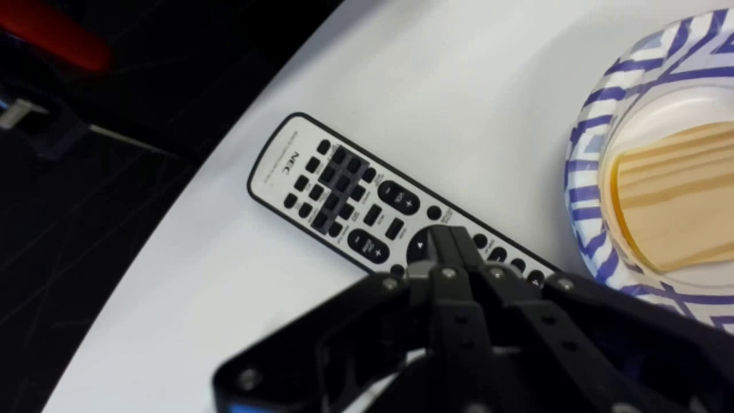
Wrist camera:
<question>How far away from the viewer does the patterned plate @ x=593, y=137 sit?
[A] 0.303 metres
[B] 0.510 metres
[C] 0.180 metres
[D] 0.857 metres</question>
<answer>C</answer>
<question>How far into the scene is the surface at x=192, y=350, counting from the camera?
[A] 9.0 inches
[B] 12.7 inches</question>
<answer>A</answer>
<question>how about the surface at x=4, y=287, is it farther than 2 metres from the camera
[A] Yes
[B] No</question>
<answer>B</answer>
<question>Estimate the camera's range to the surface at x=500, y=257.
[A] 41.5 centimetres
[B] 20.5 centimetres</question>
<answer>B</answer>
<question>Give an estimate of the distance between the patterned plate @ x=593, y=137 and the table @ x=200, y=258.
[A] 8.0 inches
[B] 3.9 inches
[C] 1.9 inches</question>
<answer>A</answer>
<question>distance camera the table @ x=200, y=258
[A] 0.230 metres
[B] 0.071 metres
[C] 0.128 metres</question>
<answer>A</answer>
